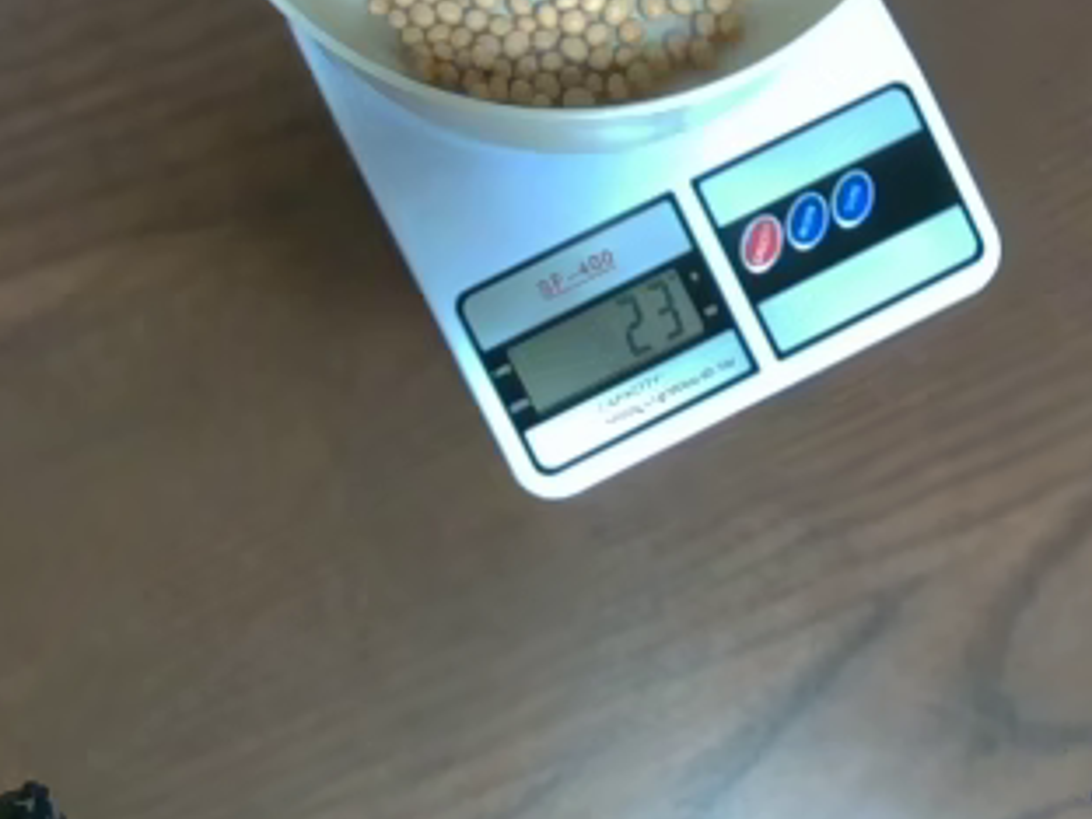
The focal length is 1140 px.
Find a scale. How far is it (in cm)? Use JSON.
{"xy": [656, 278], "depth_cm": 31.3}
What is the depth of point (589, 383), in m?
0.311
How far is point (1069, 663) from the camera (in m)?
0.323
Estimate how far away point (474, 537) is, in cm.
32.4
